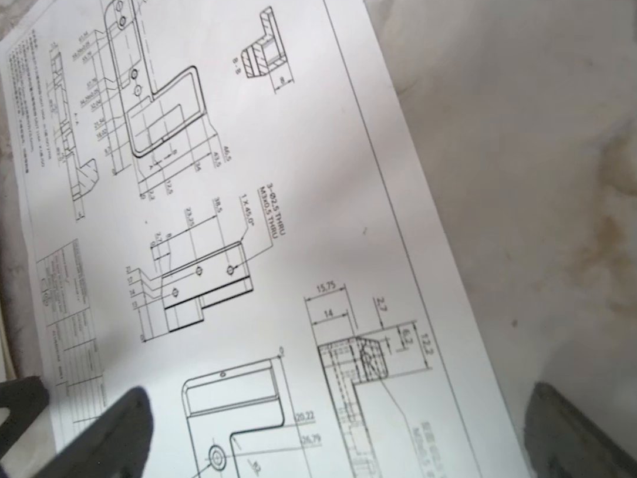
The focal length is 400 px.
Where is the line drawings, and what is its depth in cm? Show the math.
Location: (273, 209)
Opposite edges: (186, 209), (222, 302)
Size in pixels = √((222 - 186)² + (302 - 209)²) = 100 px
Actual size ≈ 3.6 cm
Depth = focal length × actual size / size in pixels = 400 × 3.6 / 100 = 14.4 cm
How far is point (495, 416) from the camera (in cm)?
10.0
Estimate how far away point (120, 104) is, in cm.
17.4
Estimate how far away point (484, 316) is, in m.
0.102
